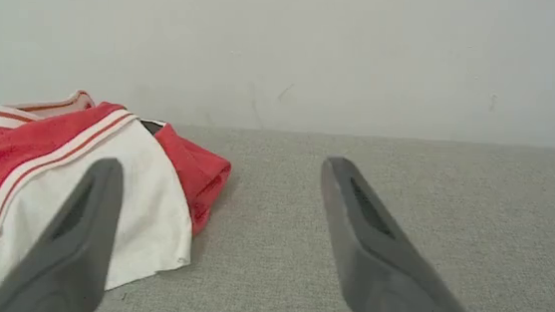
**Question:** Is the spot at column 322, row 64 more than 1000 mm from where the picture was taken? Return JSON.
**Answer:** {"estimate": false}

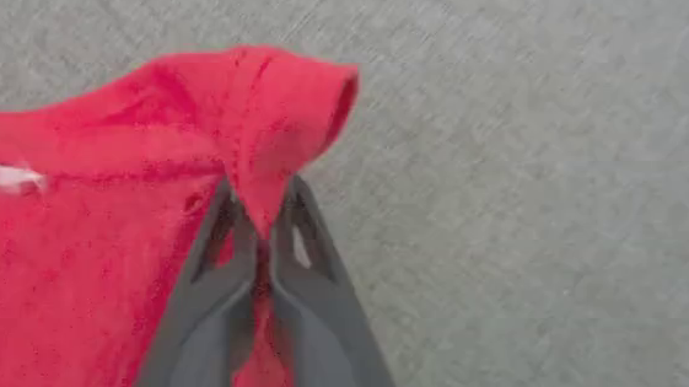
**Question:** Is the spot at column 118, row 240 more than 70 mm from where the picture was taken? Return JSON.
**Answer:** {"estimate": true}

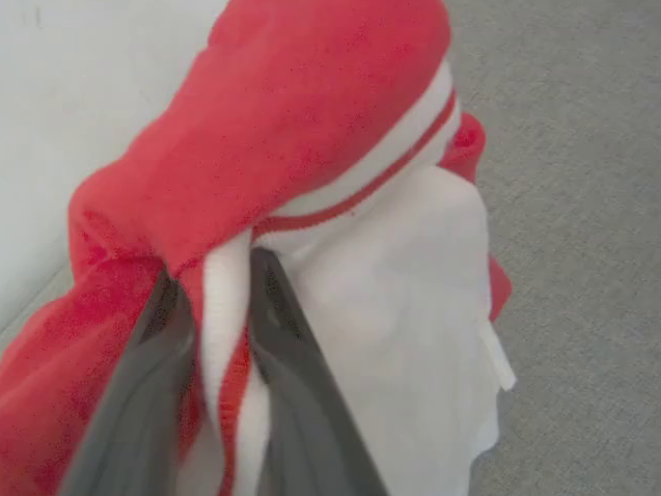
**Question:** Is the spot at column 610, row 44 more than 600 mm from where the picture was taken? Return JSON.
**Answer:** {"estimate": false}

